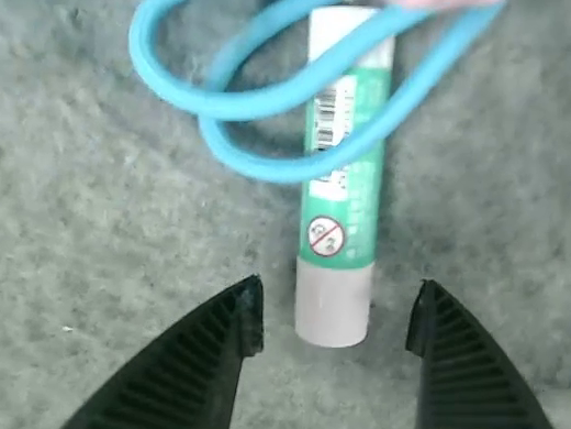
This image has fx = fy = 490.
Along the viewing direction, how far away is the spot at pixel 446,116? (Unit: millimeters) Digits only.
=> 129
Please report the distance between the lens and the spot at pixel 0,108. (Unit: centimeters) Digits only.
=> 12.4
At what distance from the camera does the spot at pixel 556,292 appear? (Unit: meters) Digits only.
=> 0.145
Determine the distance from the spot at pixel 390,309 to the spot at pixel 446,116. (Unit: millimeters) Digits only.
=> 57
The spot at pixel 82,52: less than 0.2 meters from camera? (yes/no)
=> Yes
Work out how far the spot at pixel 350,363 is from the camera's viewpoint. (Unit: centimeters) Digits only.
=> 14.7
